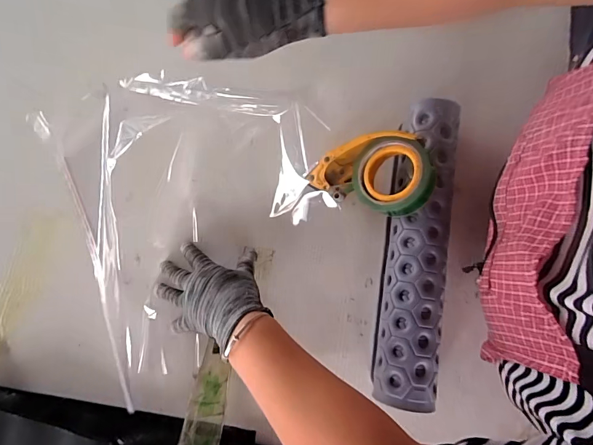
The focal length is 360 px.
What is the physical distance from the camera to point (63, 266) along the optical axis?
1.758 ft

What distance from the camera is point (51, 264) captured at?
533mm

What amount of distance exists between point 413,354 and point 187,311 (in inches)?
11.03

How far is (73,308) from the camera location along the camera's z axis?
1.736 ft

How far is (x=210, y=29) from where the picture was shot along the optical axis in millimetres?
376

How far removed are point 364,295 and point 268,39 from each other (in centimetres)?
34.6

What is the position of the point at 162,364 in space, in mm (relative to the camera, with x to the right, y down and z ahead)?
(-179, 190, 488)

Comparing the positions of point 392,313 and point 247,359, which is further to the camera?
point 392,313

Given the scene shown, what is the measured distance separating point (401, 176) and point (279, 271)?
0.22 m

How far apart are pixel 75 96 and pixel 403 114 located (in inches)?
19.93

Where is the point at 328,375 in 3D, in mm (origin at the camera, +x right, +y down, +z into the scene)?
(32, 155, 369)

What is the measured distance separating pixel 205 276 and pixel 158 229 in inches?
5.37

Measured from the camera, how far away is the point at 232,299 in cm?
40.8

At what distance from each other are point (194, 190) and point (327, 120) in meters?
0.23

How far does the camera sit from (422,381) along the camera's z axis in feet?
1.42

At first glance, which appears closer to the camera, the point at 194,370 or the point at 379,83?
the point at 194,370

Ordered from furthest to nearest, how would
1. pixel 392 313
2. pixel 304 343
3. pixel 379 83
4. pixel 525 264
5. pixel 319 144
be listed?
pixel 379 83
pixel 319 144
pixel 304 343
pixel 392 313
pixel 525 264

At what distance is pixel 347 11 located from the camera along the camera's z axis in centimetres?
36.9

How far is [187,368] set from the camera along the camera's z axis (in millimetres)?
494

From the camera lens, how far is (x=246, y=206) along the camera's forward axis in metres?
0.54

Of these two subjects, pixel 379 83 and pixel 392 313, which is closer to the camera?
pixel 392 313

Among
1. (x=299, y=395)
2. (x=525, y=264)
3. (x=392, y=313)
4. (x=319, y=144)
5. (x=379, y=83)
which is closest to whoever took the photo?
(x=525, y=264)

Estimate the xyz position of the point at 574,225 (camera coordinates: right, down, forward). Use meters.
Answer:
(0.215, 0.002, 0.281)
